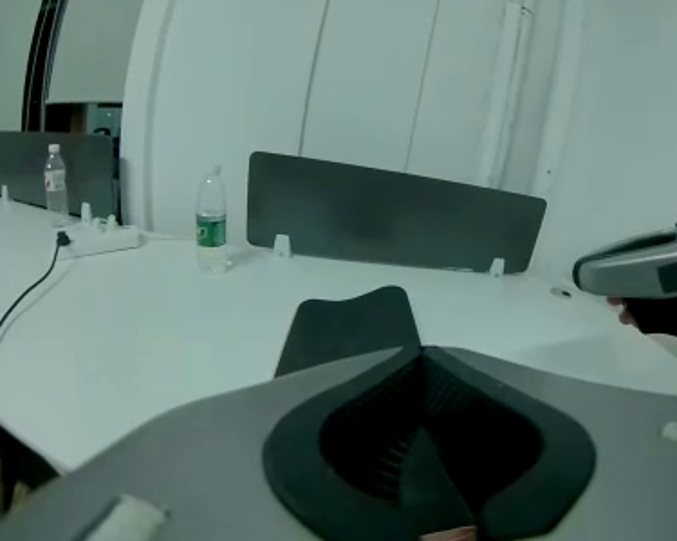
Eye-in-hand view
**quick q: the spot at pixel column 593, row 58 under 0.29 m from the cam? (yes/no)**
no

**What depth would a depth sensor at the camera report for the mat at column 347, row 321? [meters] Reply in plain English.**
Close to 0.49 m.

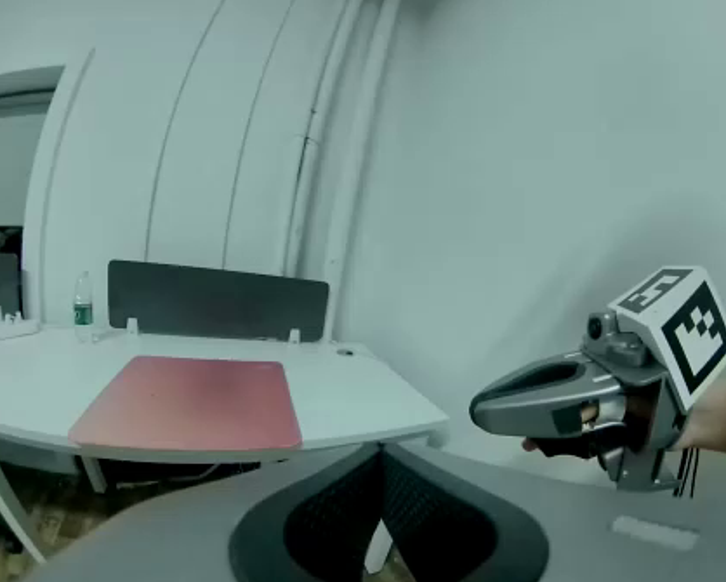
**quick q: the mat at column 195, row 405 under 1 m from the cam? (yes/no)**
yes

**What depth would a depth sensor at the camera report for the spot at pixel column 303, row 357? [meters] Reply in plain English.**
Close to 0.87 m.

